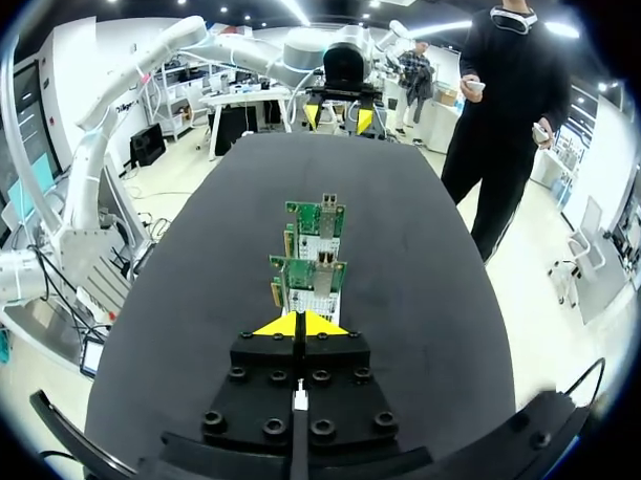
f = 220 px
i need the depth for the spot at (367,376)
2.6 in
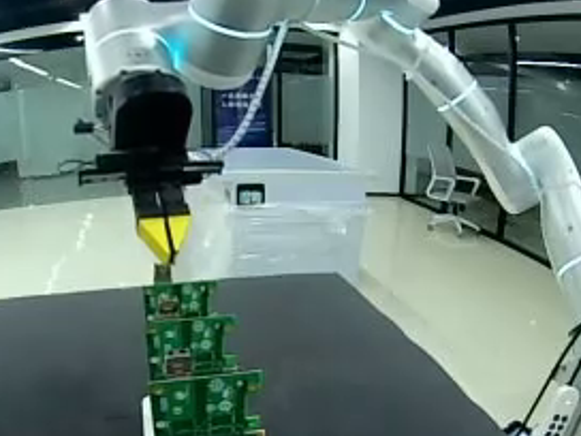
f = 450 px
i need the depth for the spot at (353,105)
217.8 in
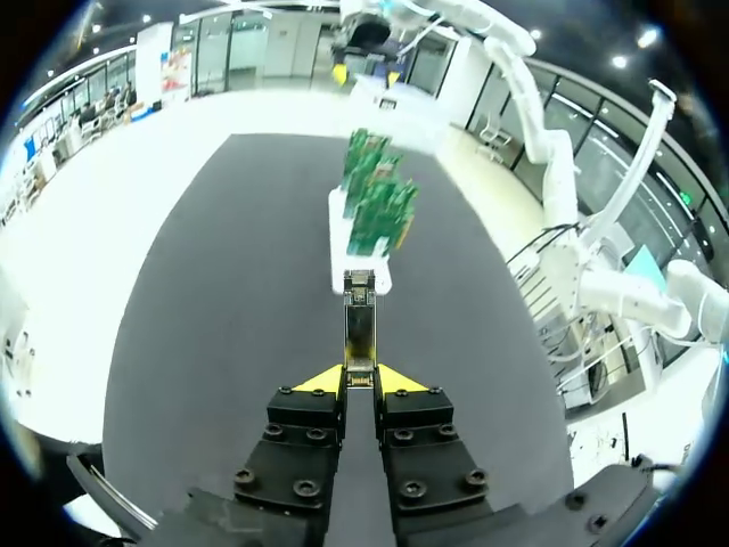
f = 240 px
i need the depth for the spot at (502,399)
10.6 in
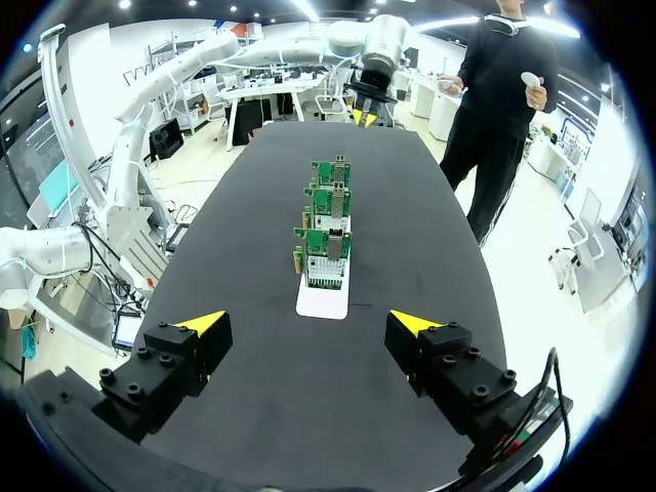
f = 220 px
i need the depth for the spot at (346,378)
10.0 in
